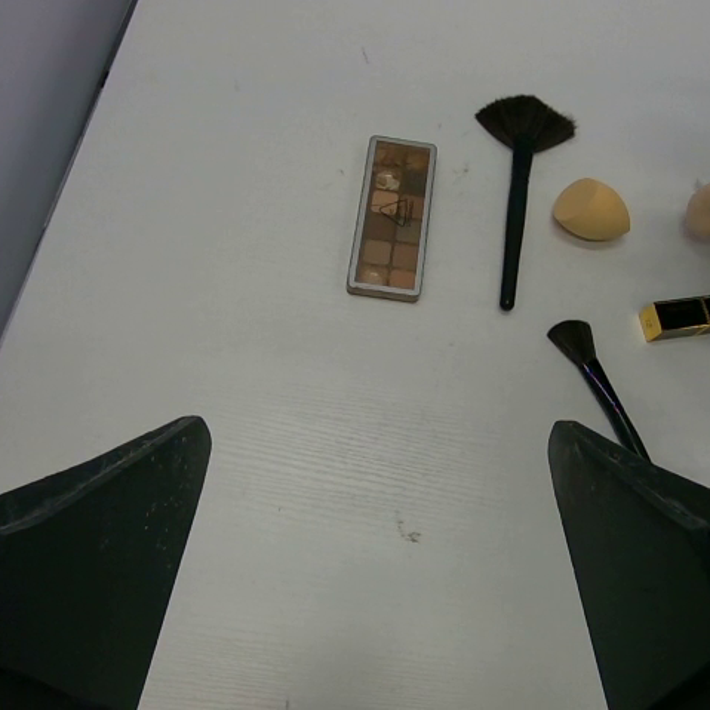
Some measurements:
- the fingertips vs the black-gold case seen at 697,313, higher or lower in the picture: Lower
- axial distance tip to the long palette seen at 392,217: 0.27 meters
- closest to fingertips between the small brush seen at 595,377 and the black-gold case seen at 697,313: The small brush
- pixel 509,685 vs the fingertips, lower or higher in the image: Lower
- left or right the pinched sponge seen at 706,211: Right
